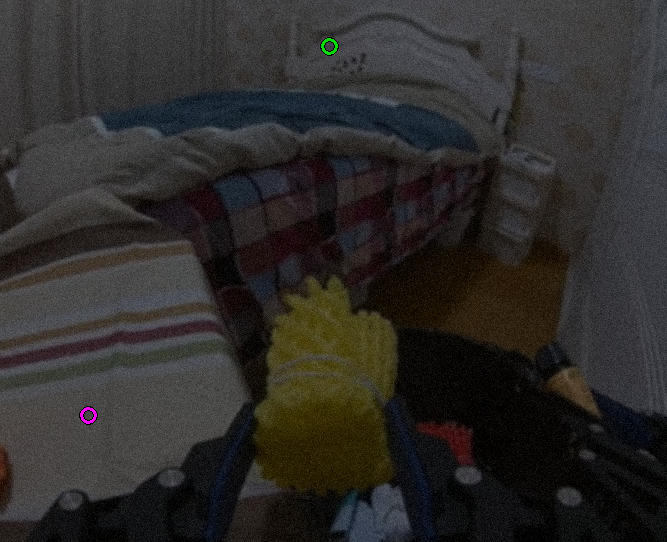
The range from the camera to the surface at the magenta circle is 14.2 centimetres.
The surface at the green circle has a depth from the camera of 209.6 centimetres.
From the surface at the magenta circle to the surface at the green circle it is 255.4 centimetres.
